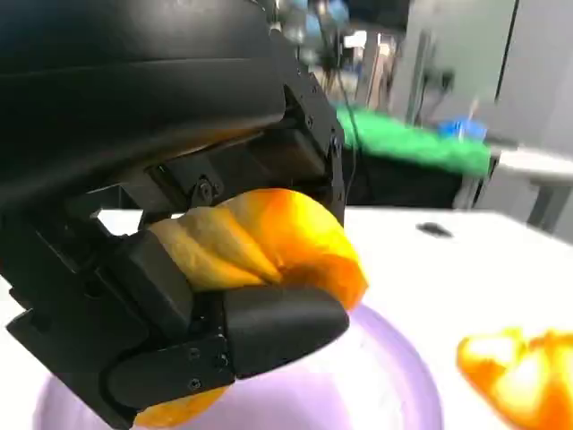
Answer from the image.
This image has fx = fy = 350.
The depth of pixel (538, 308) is 13 inches.
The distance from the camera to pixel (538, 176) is 32 inches.
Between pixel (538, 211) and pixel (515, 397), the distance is 36 inches.
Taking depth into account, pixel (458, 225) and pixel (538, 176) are 16 inches apart.
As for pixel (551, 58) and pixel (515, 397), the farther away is pixel (551, 58).
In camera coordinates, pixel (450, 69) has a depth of 45 inches.
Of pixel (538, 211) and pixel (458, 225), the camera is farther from pixel (538, 211).
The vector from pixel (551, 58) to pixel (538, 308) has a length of 62 inches.
